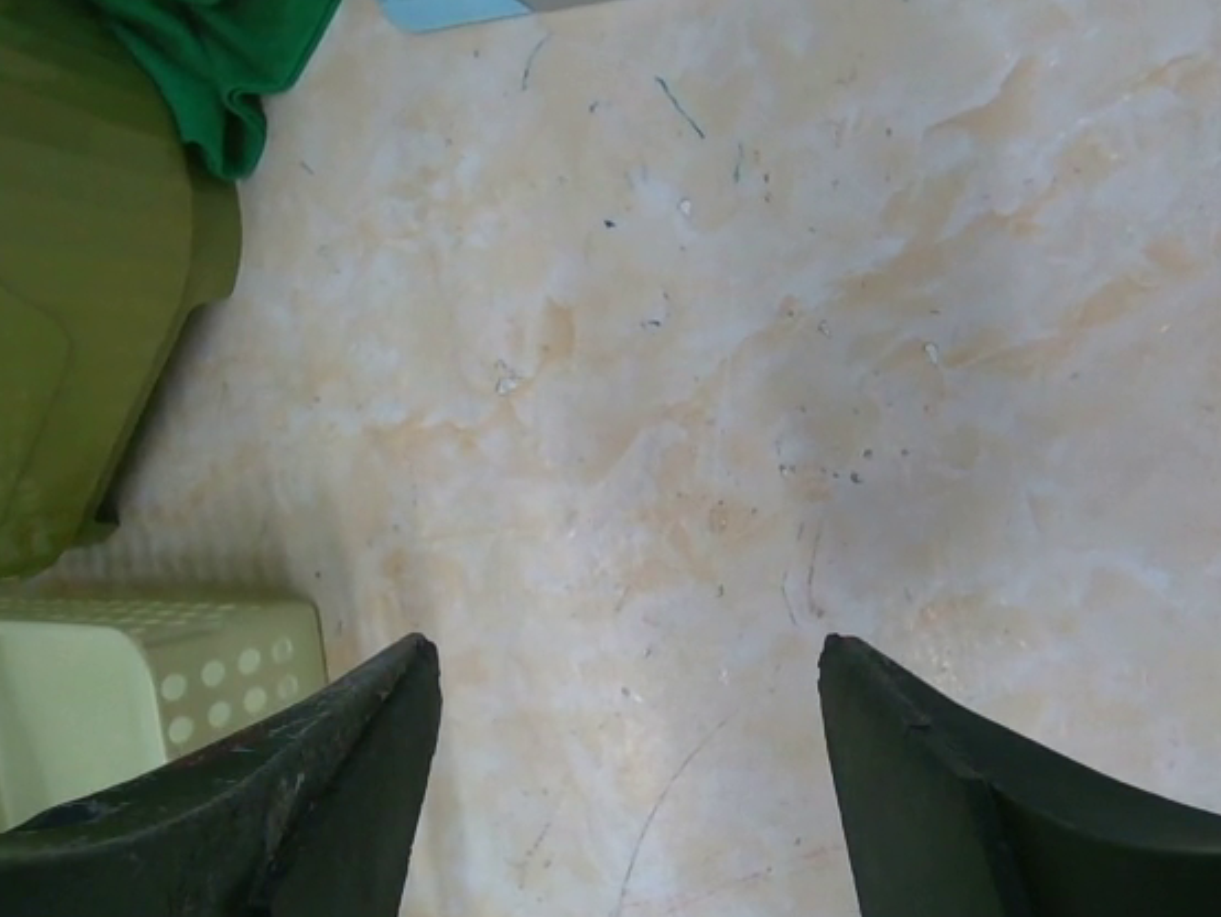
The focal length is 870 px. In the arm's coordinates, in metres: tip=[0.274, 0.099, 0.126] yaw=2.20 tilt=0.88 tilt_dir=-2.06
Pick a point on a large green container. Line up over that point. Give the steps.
Large green container: at (91, 234)
Where the gripper would land: (823, 567)
Error right in the picture ~ -0.227 m
Error up in the picture ~ 0.102 m
Picture right, in the arm's axes = (cos(yaw), sin(yaw)) = (cos(2.20), sin(2.20)) = (-0.589, 0.808)
Picture up, in the arm's axes = (-sin(yaw), cos(yaw)) = (-0.808, -0.589)
Move = error right * picture right + error up * picture up = -0.227 * (-0.589, 0.808) + 0.102 * (-0.808, -0.589) = (0.051, -0.243) m
New position = tip + move = (0.274, 0.099) + (0.051, -0.243) = (0.325, -0.144) m
Length of the move = sqrt(0.051**2 + (-0.243)**2) = 0.248 m
Lined up to begin with (within 0.02 m)? 0.248 >= 0.02, so no
